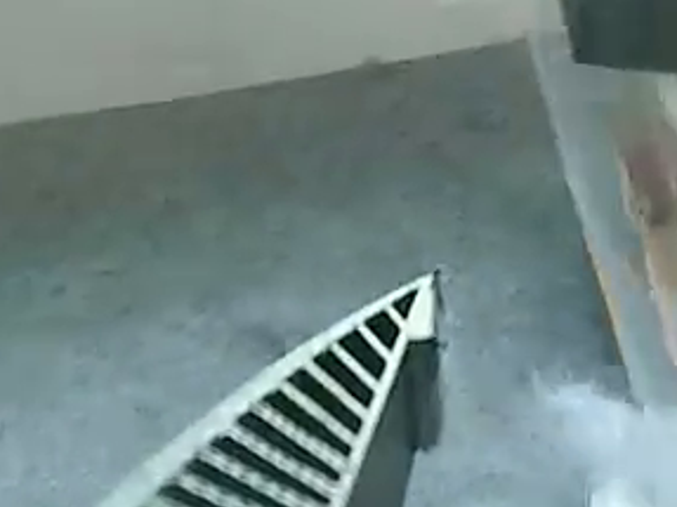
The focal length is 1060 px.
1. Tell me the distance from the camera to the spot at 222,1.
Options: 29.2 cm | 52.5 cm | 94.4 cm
52.5 cm
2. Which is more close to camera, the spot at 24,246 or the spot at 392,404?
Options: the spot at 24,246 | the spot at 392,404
the spot at 392,404
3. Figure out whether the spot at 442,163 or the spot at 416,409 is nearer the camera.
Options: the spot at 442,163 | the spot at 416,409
the spot at 416,409
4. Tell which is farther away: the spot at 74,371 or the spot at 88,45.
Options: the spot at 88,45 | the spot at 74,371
the spot at 88,45
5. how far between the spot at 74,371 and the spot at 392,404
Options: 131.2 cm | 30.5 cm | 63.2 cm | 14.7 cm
30.5 cm
